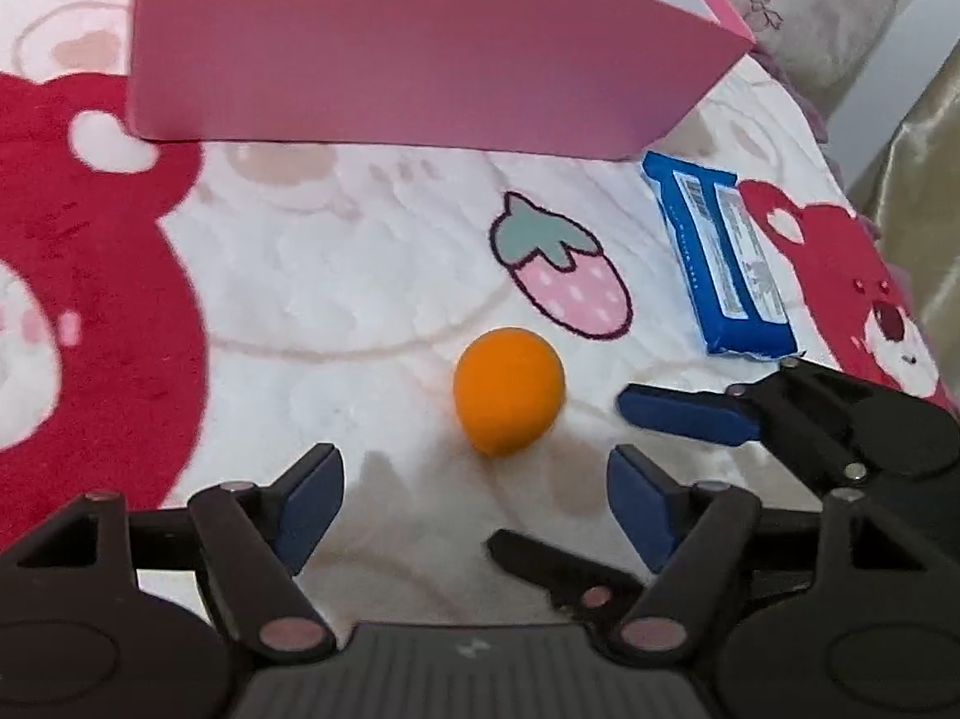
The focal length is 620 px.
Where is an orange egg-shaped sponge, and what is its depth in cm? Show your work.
Pixel: (510, 374)
Edge pixels: (484, 333), (532, 442)
Size in pixels = sqrt((532 - 484)**2 + (442 - 333)**2) = 119 px
True size ~ 4.1 cm
Depth = focal length * true size / size in pixels = 620 * 4.1 / 119 = 21.4 cm
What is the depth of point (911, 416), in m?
0.17
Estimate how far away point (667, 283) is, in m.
0.31
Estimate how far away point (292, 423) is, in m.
0.20
